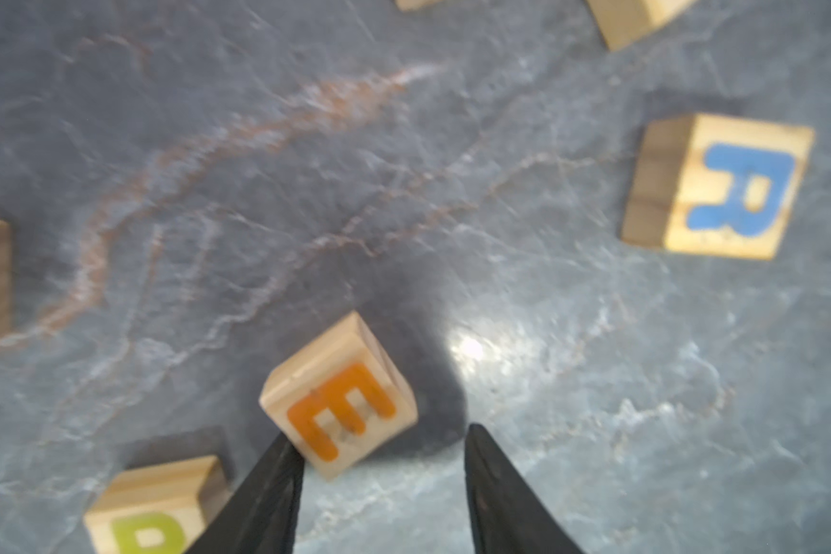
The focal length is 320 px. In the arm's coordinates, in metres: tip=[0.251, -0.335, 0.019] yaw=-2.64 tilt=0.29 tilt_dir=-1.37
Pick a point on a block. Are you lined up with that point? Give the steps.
Block: pixel (721, 170)
Where the gripper would land: (373, 434)
Error right in the image ≈ 0.080 m
Error up in the image ≈ 0.073 m
Image right, in the arm's axes = (cos(yaw), sin(yaw)) = (cos(-2.64), sin(-2.64)) = (-0.877, -0.481)
Image up, in the arm's axes = (-sin(yaw), cos(yaw)) = (0.481, -0.877)
Move = error right × image right + error up × image up = 0.080 × (-0.877, -0.481) + 0.073 × (0.481, -0.877) = (-0.035, -0.103) m
Goal = tip + move = (0.251, -0.335) + (-0.035, -0.103) = (0.216, -0.438) m
Length of the move = √((-0.035)² + (-0.103)²) = 0.109 m
Lined up (within 0.02 m)? 0.109 ≥ 0.02, so no
